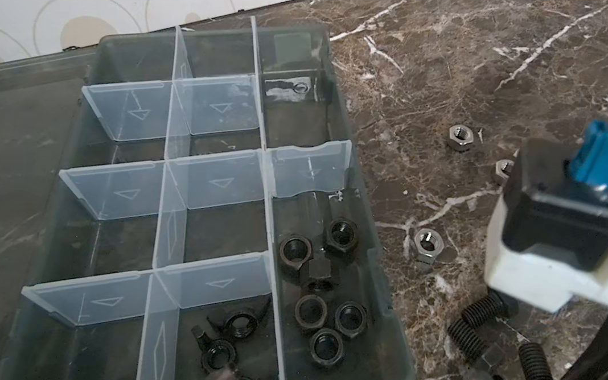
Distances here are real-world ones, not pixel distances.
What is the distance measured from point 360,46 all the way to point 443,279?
0.262 meters

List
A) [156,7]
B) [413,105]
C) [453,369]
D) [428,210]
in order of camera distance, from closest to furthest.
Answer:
[453,369] < [428,210] < [413,105] < [156,7]

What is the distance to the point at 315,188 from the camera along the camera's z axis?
0.304m

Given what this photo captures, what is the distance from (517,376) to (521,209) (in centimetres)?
18.0

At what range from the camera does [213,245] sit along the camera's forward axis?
0.289 meters

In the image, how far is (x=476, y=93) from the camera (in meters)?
0.376

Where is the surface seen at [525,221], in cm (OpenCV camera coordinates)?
(6.5, 0.9, 10.6)

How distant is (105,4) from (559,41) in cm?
52.2

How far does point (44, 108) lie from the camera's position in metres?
0.370

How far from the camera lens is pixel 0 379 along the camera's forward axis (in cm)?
20.5

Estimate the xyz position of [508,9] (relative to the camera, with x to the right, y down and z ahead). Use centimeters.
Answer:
(26.6, -21.9, 46.1)

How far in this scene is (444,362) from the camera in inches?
9.43

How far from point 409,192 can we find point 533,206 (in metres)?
0.210

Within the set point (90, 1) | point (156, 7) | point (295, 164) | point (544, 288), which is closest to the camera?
point (544, 288)

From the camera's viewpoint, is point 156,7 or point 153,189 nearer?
point 153,189

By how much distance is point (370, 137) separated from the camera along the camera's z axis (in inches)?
13.65

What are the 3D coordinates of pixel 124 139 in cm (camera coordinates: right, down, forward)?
(-14.8, -4.1, 34.0)

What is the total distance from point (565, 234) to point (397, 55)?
345mm

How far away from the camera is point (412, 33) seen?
0.434 metres

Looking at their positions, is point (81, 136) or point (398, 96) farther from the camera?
point (398, 96)

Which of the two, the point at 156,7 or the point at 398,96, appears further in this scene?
the point at 156,7

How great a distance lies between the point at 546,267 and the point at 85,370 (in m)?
0.256

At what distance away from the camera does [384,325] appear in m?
0.218
